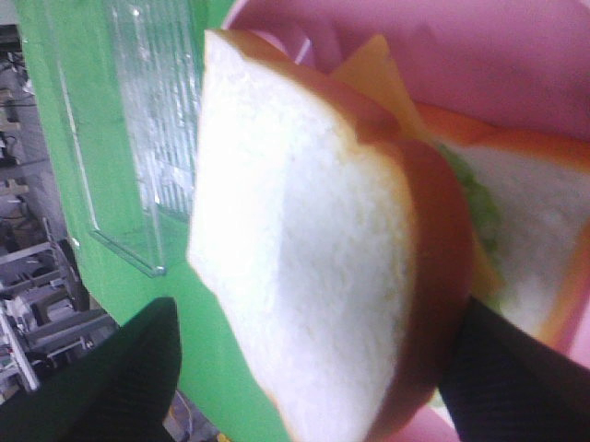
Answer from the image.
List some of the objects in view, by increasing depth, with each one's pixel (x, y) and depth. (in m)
- pink plate: [520, 63]; 0.130 m
- green lettuce: [484, 213]; 0.131 m
- yellow cheese slice: [371, 70]; 0.146 m
- clear plastic container: [132, 122]; 0.367 m

